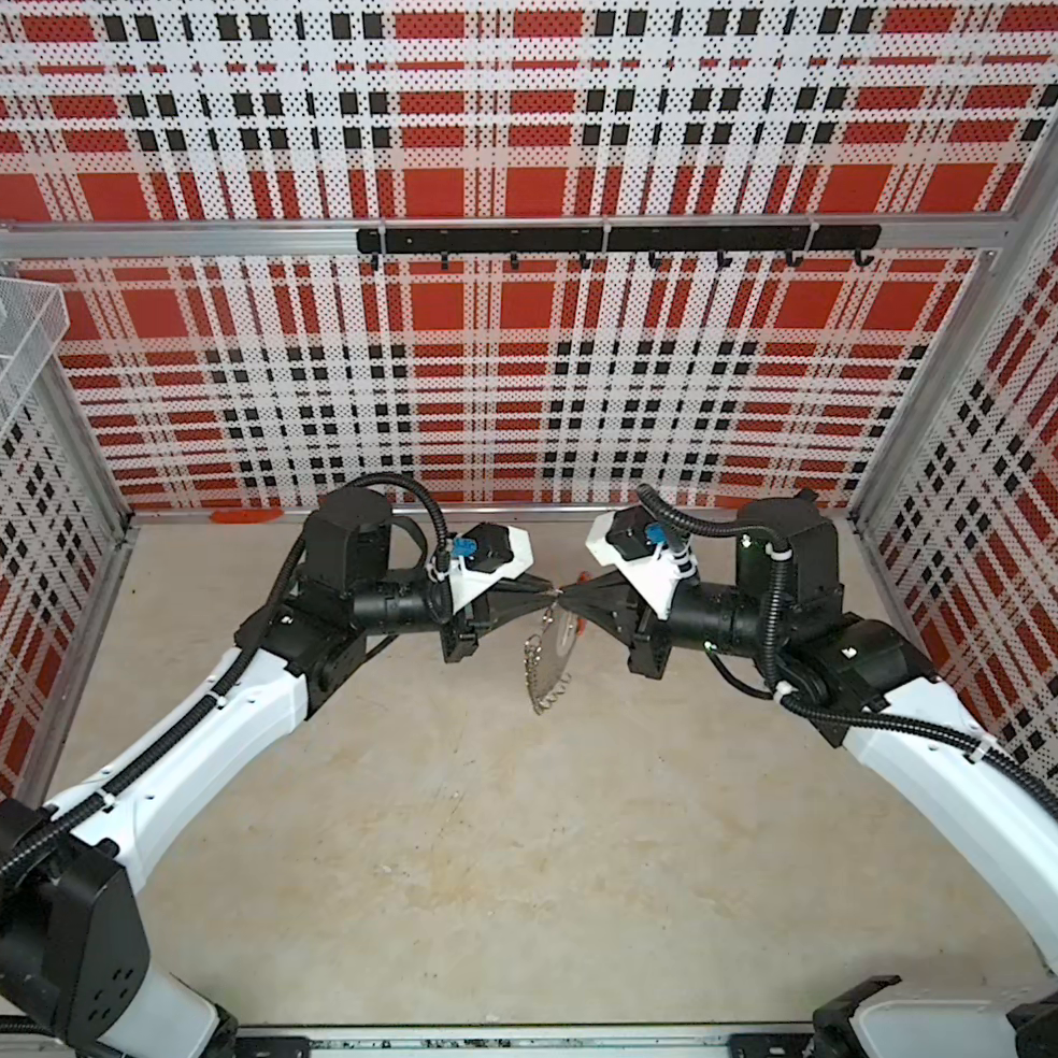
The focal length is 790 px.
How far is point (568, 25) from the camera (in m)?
0.779
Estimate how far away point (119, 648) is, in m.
1.099
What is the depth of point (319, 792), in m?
0.949
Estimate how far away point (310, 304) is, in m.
1.022
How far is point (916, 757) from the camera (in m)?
0.489
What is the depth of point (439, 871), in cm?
88.4
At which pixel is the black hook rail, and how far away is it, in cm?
(585, 242), 91.3 cm
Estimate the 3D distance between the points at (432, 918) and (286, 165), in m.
0.847
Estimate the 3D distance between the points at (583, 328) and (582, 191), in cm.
18.9
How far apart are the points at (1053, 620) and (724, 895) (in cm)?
48.4
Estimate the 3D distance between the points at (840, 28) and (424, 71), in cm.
41.4
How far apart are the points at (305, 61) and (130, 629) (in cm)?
74.2
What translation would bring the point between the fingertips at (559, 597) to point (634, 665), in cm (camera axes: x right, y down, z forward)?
5.6, 5.6, -5.1
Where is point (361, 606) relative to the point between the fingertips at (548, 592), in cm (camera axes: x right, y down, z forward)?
-16.1, 1.1, -6.8
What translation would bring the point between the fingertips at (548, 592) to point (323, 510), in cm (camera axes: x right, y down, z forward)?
-18.5, -6.4, -11.3
